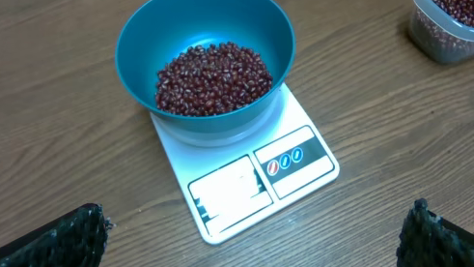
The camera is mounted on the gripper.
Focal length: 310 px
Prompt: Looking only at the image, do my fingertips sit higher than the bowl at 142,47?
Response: No.

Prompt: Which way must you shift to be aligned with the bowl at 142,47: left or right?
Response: Left.

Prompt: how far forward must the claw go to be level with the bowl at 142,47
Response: 25.0 centimetres.

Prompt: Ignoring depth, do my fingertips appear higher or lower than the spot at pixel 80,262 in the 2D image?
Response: Higher.

